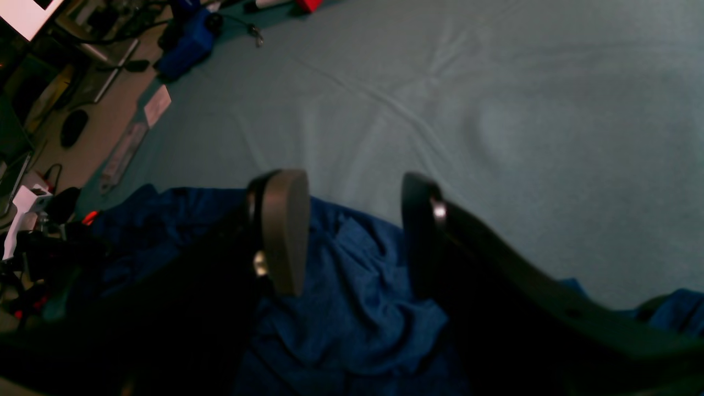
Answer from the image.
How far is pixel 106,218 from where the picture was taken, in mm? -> 458 millimeters, roughly.
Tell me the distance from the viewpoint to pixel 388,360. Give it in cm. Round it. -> Looks like 20 centimeters.
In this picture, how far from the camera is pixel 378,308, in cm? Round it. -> Close to 21 centimeters.
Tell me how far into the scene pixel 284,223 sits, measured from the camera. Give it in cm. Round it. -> 8 centimeters from the camera.
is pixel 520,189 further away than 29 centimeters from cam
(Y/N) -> N.
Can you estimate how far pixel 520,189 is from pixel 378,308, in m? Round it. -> approx 0.13 meters
